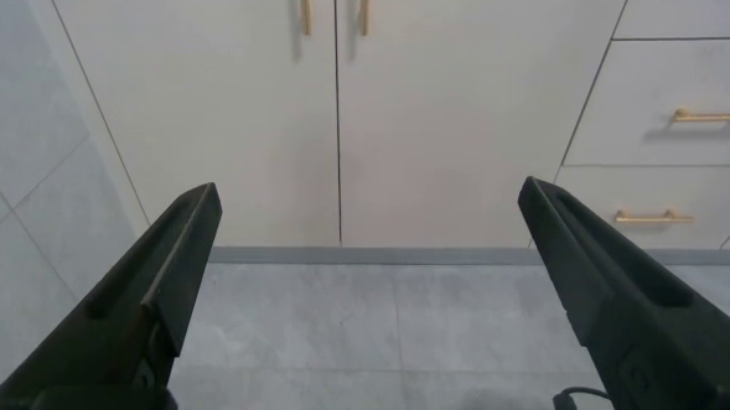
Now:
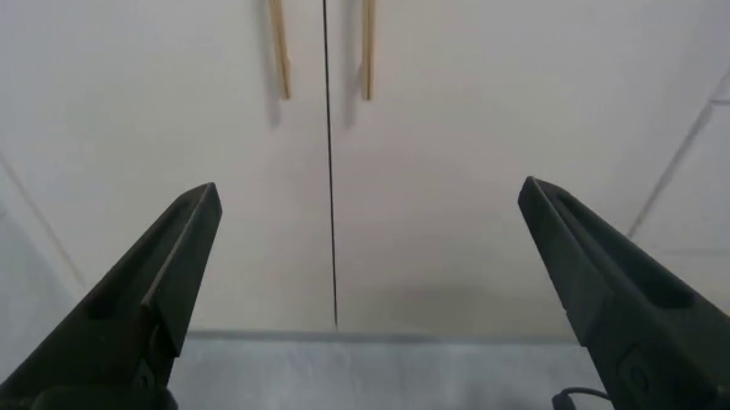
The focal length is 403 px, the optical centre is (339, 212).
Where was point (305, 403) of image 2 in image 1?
[314, 309]
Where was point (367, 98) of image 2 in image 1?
[365, 34]
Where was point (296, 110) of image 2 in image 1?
[313, 49]
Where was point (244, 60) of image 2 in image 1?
[278, 7]
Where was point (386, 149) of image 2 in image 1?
[377, 78]
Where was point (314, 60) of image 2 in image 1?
[327, 7]
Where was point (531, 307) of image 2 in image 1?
[496, 224]
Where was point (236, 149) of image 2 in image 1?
[268, 78]
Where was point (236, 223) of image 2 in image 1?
[264, 142]
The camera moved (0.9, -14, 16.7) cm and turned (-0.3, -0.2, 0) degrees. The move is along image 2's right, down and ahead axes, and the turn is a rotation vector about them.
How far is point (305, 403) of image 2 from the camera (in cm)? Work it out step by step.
Same point in image 1: (314, 309)
Lens distortion: small
With the camera's turn undone = (314, 309) rotated by (0.3, 0.2, 0) degrees = (315, 307)
Parallax in y = 307 − 403 = -96 px
Pixels from centre = 307 − 212 = 95 px
Depth = (focal length × move down − pixels from centre × move ahead) ÷ parallax = (403 × (-14) − 95 × 16.7) ÷ (-96) = (-5642 − 1586.5) ÷ (-96) = -7228.5 ÷ (-96) = 75.3 cm
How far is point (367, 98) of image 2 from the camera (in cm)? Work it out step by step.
Same point in image 1: (365, 34)
Lens distortion: small
With the camera's turn undone = (365, 34) rotated by (0.3, 0.2, 0) degrees = (366, 31)
Parallax in y = 31 − 98 = -67 px
Pixels from centre = 31 − 212 = -181 px
Depth = (focal length × move down − pixels from centre × move ahead) ÷ parallax = (403 × (-14) − (-181) × 16.7) ÷ (-67) = (-5642 − (-3022.7)) ÷ (-67) = -2619.3 ÷ (-67) = 39.1 cm
